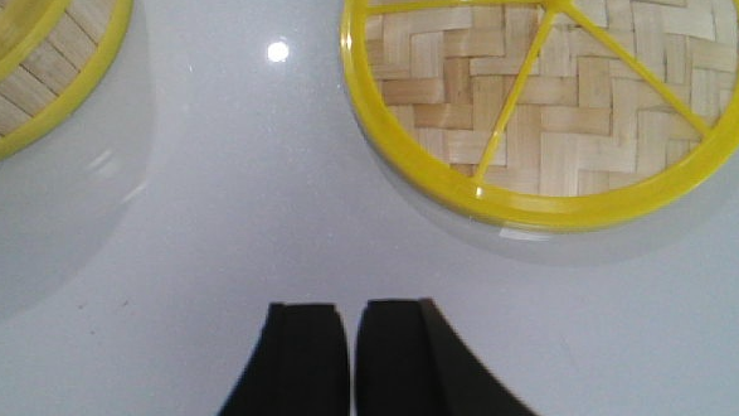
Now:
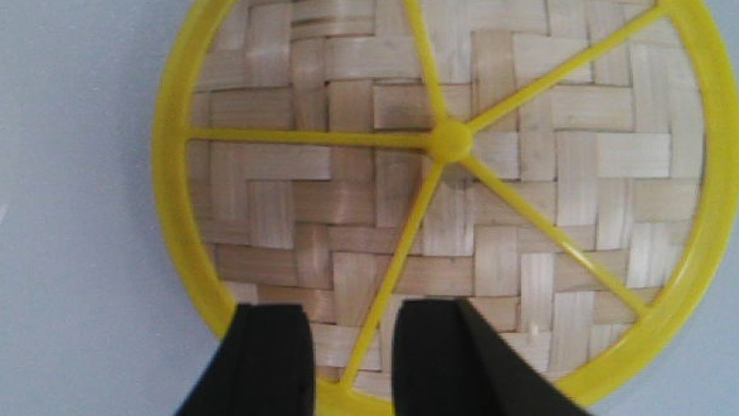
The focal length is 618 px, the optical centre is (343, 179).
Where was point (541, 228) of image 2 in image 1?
[626, 61]
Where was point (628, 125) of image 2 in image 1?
[682, 3]
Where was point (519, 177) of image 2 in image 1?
[607, 26]
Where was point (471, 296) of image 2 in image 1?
[576, 106]
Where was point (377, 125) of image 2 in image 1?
out of view
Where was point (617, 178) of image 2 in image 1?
[677, 35]
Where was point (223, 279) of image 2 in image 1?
[388, 104]
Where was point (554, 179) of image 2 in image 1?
[632, 30]
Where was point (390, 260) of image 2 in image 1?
[515, 79]
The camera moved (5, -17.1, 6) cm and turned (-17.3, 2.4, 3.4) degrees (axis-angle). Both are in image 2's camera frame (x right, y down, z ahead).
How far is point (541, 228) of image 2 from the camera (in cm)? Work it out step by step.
In image 1: (626, 61)
Lens distortion: small
Corrected for the turn = (626, 61) rotated by (17.3, -2.4, -3.4) degrees = (612, -165)
Shift in y = -165 - 228 = -393 px
Pixels from centre = -165 - 179 = -344 px
Depth = (focal length * move down - pixels from centre * move ahead) / shift = (618 * (-17.1) - (-344) * 6) / (-393) = (-10567.8 - (-2064)) / (-393) = -8503.8 / (-393) = 21.6 cm
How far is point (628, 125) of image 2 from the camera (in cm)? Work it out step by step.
In image 1: (682, 3)
Lens distortion: small
Corrected for the turn = (682, 3) rotated by (17.3, -2.4, -3.4) degrees = (679, -241)
Shift in y = -241 - 125 = -366 px
Pixels from centre = -241 - 179 = -420 px
Depth = (focal length * move down - pixels from centre * move ahead) / shift = (618 * (-17.1) - (-420) * 6) / (-366) = (-10567.8 - (-2520)) / (-366) = -8047.8 / (-366) = 22.0 cm
